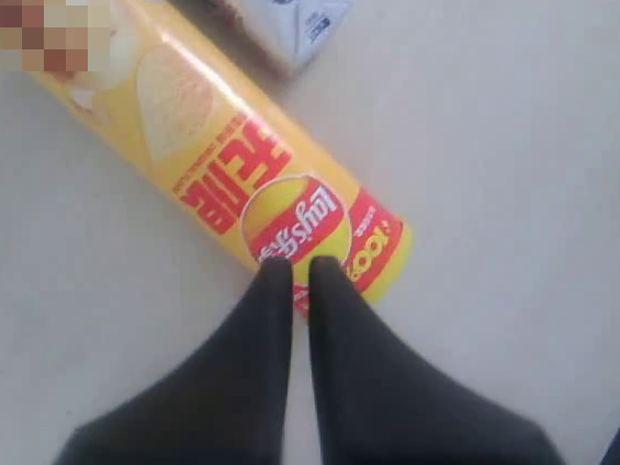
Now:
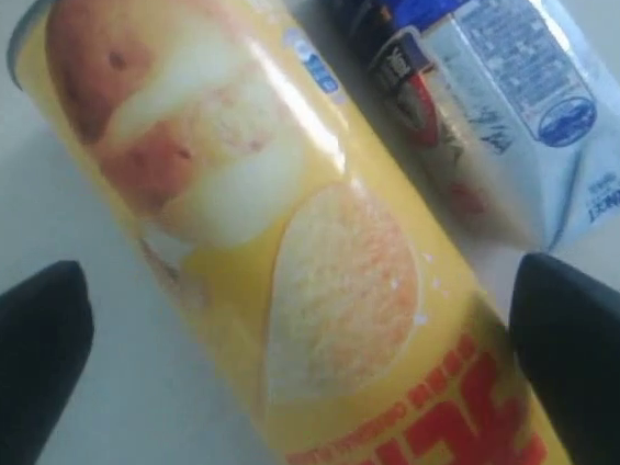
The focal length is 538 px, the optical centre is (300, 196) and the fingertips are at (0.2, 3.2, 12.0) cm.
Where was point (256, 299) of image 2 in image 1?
[131, 110]
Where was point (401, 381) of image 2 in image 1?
[211, 132]
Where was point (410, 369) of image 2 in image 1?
[215, 126]
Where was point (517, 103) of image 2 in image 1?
out of view
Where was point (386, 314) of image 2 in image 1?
[197, 103]
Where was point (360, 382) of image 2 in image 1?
[192, 137]
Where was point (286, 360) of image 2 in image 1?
[154, 136]
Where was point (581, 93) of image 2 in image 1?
out of view
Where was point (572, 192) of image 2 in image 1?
[298, 28]
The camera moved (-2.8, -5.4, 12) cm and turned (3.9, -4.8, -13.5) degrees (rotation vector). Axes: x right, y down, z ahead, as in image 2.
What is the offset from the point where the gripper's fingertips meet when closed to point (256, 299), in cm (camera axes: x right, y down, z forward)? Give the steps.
Match in image 1: (131, 110)
Lens distortion: small
Without the rotation = (131, 110) rotated by (-3.9, 4.8, 13.5) degrees = (200, 118)
Shift in y = 118 - 299 = -181 px
Pixels from centre = 118 - 196 = -78 px
Depth = (focal length × move down - pixels from centre × move ahead) / shift = (538 × (-5.4) - (-78) × 12) / (-181) = (-2905.2 - (-936)) / (-181) = -1969.2 / (-181) = 10.9 cm
Right of the camera = (x - centre x) × depth / focal length = (256 - 300) × 10.9 / 538 = -0.9 cm
Down from the camera = (y - centre y) × depth / focal length = (299 - 196) × 10.9 / 538 = 2.1 cm
From the fingertips = (right, down, depth) - fingertips = (-0.9, 2.1, 10.9) - (0.2, 3.2, 12.0) = (-1.1, -1.1, -1.1) cm
Would the fingertips close on that exact spot? maybe
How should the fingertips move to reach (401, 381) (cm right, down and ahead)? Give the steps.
Match in image 1: (211, 132)
Lens distortion: small
Without the rotation = (211, 132) rotated by (-3.9, 4.8, 13.5) degrees = (270, 156)
Shift in y = 156 - 381 = -225 px
Pixels from centre = 156 - 196 = -40 px
Depth = (focal length × move down - pixels from centre × move ahead) / shift = (538 × (-5.4) - (-40) × 12) / (-225) = (-2905.2 - (-480)) / (-225) = -2425.2 / (-225) = 10.8 cm
Right of the camera = (x - centre x) × depth / focal length = (401 - 300) × 10.8 / 538 = 2.0 cm
Down from the camera = (y - centre y) × depth / focal length = (381 - 196) × 10.8 / 538 = 3.7 cm
From the fingertips = (right, down, depth) - fingertips = (2.0, 3.7, 10.8) - (0.2, 3.2, 12.0) = (1.8, 0.5, -1.2) cm
Would the fingertips close on that exact spot? yes
